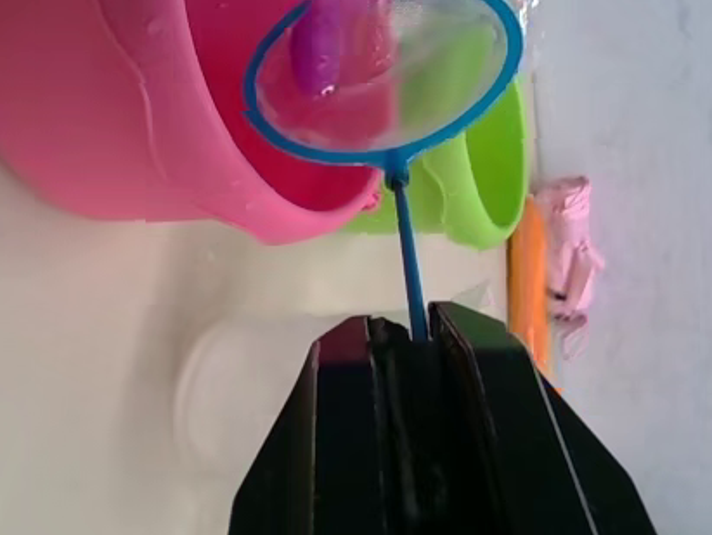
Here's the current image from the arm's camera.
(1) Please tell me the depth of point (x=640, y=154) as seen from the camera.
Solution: 77.1 cm.
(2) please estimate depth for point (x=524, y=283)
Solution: 69.3 cm.
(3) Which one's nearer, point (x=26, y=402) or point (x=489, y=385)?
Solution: Point (x=489, y=385).
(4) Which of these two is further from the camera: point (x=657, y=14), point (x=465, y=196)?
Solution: Point (x=657, y=14).
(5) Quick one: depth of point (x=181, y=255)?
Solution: 30.1 cm.
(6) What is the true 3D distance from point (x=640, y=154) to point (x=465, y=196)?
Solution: 54.9 cm.
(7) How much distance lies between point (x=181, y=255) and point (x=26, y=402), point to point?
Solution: 9.3 cm.
